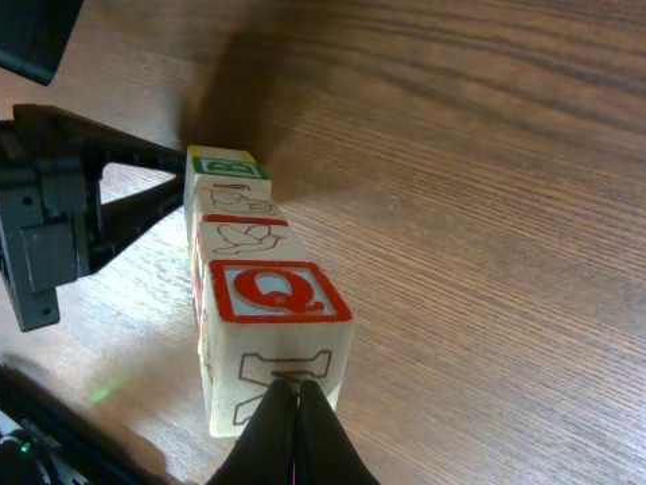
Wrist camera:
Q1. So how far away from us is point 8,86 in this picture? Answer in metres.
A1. 0.279 metres, roughly.

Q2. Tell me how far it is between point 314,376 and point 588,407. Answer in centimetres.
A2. Close to 14.8 centimetres.

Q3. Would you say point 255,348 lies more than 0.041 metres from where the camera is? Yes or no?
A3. Yes

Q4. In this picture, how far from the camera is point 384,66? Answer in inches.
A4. It's 7.1 inches away.

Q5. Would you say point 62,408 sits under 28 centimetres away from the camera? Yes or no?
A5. No

